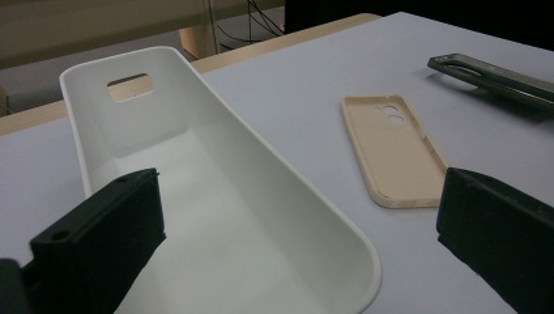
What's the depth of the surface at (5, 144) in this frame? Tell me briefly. 31.7 cm or so.
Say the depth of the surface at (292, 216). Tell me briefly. I'd say 17.4 cm.
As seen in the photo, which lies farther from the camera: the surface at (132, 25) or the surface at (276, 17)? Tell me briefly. I'd go with the surface at (276, 17).
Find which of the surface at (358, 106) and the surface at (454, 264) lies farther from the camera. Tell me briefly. The surface at (358, 106), by depth.
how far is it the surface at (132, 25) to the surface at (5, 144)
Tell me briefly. Looks like 135.5 cm.
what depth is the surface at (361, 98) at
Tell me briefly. It's about 35.9 cm away.
